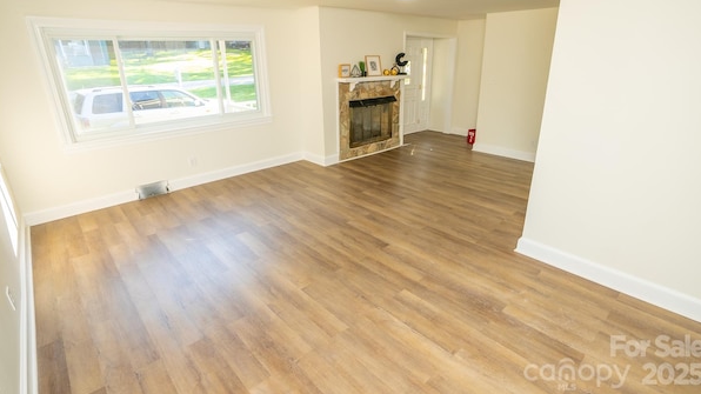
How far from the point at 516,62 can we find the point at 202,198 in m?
4.96

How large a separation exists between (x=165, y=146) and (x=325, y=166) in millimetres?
2143

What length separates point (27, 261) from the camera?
2.92 metres

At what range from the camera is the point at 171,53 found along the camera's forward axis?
4227mm

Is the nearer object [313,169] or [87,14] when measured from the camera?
[87,14]

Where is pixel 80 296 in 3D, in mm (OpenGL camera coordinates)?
(-1908, -705, -2546)

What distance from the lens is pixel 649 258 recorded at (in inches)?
92.7

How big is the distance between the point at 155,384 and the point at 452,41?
22.9ft

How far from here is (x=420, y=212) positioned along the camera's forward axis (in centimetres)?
380

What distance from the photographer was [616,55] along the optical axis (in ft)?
7.23

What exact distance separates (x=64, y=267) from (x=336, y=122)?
3659 millimetres

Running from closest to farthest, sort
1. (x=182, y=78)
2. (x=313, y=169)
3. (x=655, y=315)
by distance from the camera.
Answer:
(x=655, y=315)
(x=182, y=78)
(x=313, y=169)

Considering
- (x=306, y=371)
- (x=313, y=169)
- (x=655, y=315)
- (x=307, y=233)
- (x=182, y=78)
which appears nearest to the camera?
(x=306, y=371)

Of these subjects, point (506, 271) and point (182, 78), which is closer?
point (506, 271)

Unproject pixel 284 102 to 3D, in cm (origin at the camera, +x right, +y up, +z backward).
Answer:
(-99, 140, -527)

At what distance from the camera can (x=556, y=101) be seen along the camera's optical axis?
99.0 inches

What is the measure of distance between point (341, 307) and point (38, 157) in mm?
3475

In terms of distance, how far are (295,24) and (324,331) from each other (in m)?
4.40

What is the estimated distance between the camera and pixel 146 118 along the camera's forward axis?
4.25 meters

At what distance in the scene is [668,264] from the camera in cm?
229

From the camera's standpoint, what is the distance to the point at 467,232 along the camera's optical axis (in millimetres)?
3359

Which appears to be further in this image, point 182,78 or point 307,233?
point 182,78

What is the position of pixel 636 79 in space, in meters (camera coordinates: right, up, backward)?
(1.77, 0.73, -2.16)
